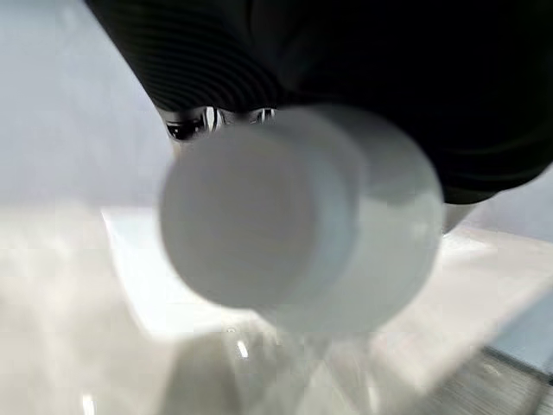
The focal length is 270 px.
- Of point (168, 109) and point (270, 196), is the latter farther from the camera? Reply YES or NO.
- NO
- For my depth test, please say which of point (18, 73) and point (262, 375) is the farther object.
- Point (18, 73)
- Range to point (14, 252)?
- 249 millimeters
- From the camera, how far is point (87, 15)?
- 415 millimeters
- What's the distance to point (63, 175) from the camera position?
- 430 millimeters
